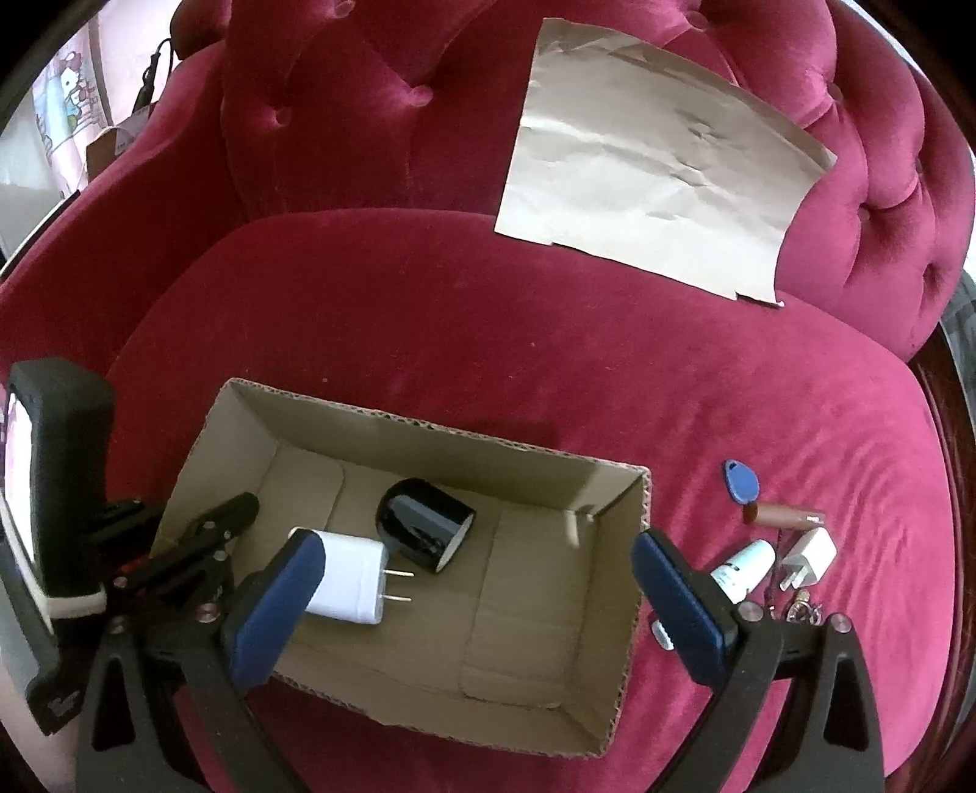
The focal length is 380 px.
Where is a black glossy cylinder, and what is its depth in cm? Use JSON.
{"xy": [424, 531], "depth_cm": 16.1}
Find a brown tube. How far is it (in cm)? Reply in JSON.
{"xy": [784, 516], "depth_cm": 18.2}
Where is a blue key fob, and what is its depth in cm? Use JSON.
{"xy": [740, 482], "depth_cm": 20.4}
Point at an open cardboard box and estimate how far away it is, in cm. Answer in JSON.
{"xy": [427, 446], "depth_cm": 16.8}
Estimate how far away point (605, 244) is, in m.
0.312
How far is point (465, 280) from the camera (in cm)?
29.2
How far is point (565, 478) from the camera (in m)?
0.163
